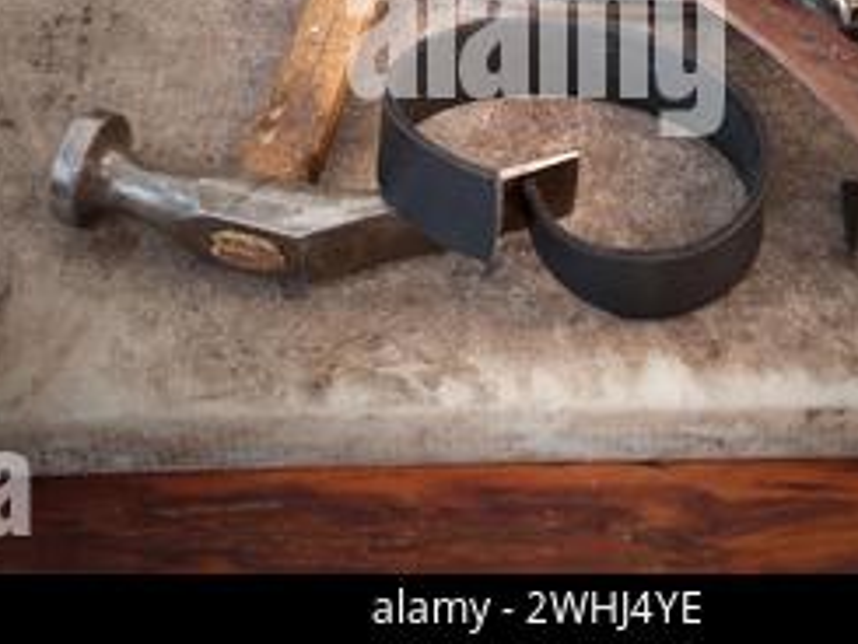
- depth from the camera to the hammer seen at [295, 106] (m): 0.995
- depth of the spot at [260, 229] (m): 0.944
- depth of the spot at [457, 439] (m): 0.945
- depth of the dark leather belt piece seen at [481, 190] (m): 0.926
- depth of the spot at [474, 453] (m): 0.951
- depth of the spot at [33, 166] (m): 1.002
